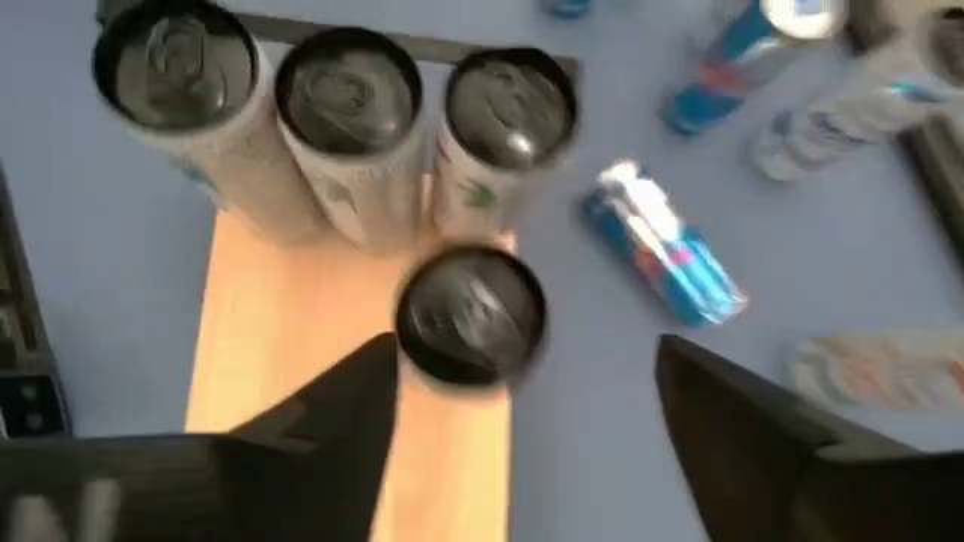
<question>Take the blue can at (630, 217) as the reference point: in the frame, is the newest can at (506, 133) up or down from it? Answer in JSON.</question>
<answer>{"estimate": "up"}</answer>
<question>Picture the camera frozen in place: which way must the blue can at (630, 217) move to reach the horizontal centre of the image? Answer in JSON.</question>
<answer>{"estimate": "left"}</answer>
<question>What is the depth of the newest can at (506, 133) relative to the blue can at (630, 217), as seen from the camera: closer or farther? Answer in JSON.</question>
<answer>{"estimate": "closer"}</answer>
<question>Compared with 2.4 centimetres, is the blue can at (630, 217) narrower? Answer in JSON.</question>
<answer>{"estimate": false}</answer>
